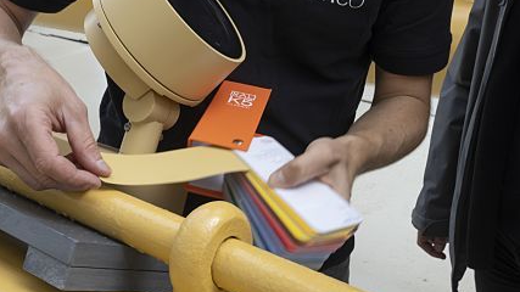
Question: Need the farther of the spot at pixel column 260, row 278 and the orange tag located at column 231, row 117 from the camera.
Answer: the orange tag located at column 231, row 117

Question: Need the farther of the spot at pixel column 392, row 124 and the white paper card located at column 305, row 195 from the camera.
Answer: the spot at pixel column 392, row 124

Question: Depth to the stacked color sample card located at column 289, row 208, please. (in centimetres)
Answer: 108.7cm

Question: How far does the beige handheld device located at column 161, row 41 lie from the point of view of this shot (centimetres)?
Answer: 116.6cm

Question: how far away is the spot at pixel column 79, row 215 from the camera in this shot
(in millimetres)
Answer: 1109mm

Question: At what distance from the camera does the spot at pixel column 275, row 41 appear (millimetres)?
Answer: 1314mm

